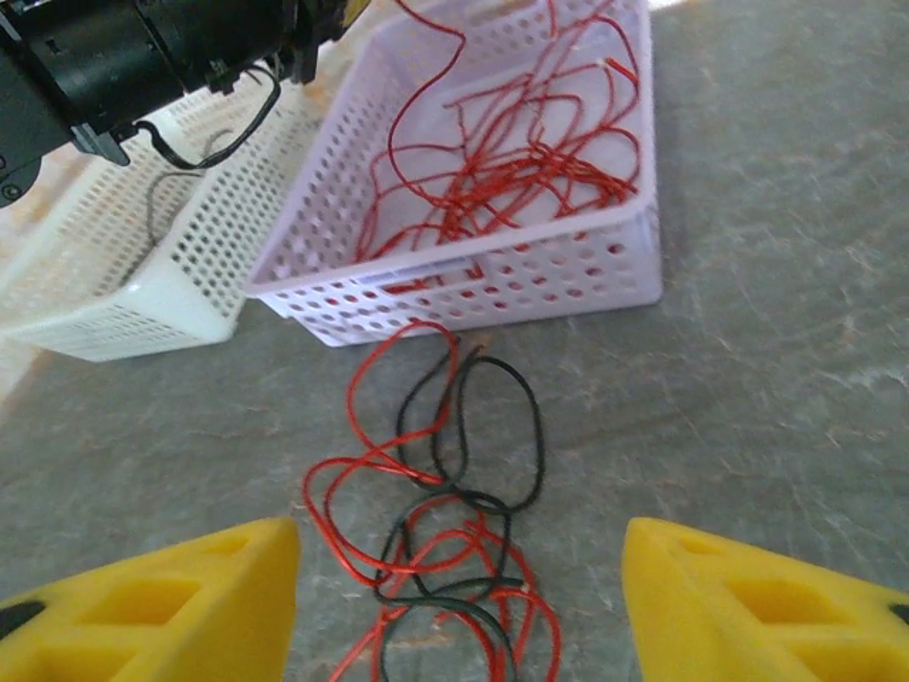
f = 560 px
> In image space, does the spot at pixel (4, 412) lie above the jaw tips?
Yep.
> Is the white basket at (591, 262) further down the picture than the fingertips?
Nope.
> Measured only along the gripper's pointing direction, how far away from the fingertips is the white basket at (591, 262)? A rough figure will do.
Roughly 20 centimeters.
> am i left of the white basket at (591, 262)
Yep.
